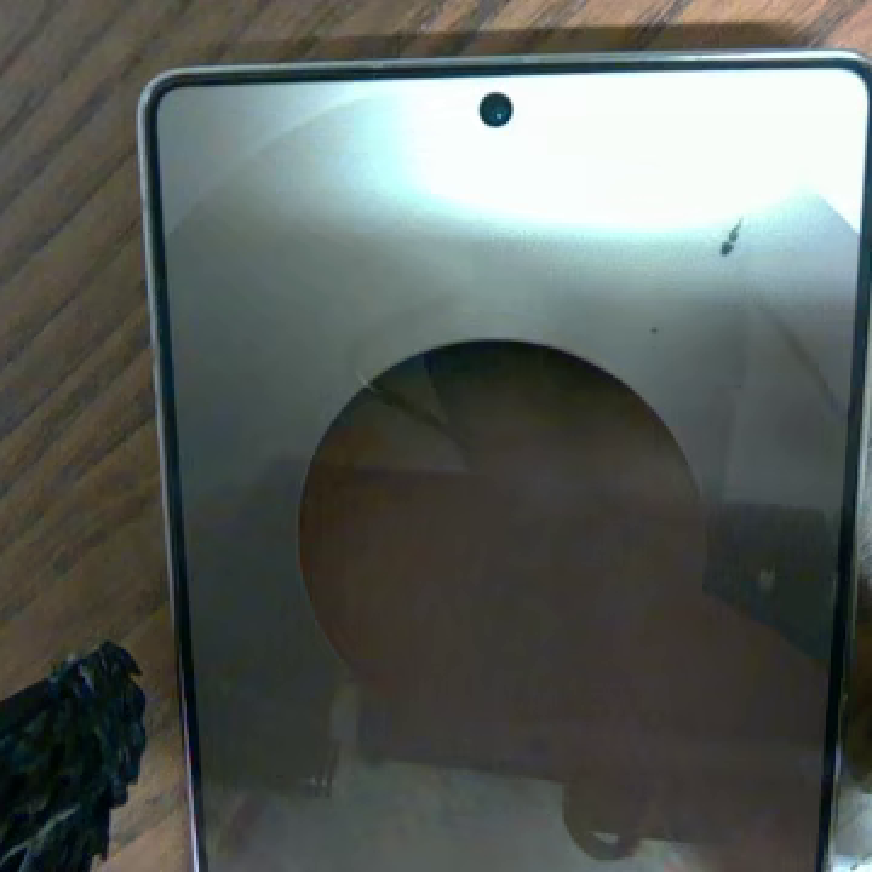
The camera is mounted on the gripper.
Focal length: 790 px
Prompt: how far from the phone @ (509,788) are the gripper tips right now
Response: approx 0.9 cm

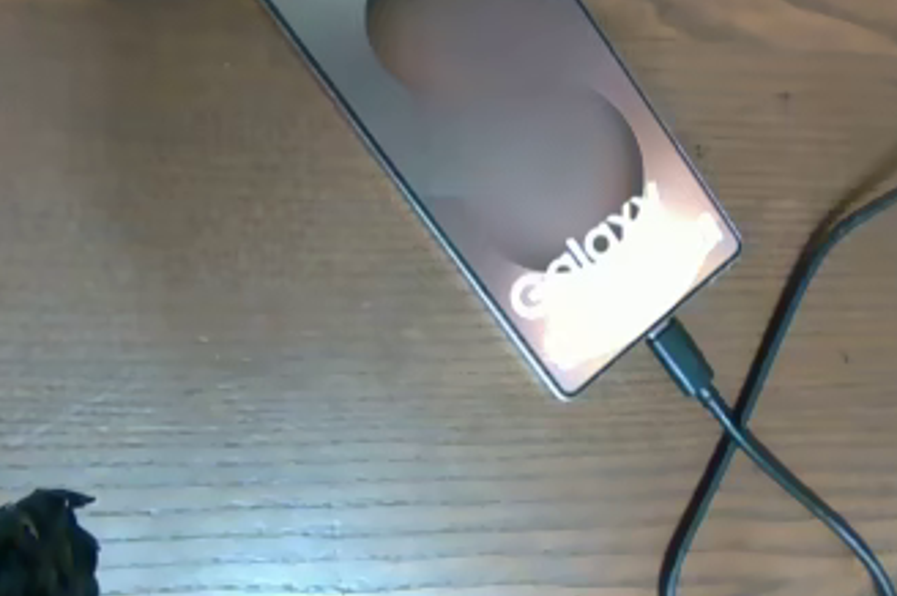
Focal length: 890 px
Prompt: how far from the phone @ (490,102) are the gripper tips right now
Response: approx 18.4 cm

